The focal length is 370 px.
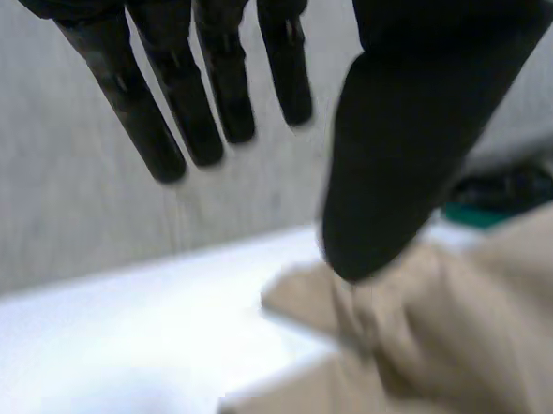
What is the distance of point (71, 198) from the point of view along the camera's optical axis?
580 mm

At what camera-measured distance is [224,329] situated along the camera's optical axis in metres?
0.386

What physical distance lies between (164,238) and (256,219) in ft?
0.607

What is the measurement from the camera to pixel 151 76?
61.6cm

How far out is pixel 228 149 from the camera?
2.307ft

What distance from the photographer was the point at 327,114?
0.809 metres

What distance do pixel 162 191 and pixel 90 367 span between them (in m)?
0.358

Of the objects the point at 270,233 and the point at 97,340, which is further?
the point at 270,233

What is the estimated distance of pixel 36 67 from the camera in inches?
21.22

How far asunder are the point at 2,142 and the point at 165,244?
0.936 ft

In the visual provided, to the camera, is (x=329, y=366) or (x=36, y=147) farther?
(x=36, y=147)

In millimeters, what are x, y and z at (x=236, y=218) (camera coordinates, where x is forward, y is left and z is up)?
(727, 78, -23)

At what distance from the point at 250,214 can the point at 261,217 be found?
24 millimetres

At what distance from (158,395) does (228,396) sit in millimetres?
56

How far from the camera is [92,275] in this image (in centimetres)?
60.7

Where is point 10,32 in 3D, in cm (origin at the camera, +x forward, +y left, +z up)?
(52.1, 37.6, 24.7)

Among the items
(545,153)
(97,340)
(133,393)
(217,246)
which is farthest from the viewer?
(217,246)

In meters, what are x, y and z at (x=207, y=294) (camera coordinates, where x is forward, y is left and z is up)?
(0.487, 0.091, -0.116)

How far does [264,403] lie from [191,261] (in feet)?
1.355

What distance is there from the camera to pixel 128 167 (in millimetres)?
617

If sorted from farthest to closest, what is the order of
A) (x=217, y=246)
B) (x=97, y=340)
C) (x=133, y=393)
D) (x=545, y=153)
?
(x=217, y=246), (x=545, y=153), (x=97, y=340), (x=133, y=393)

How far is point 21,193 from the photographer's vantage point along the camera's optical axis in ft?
1.792
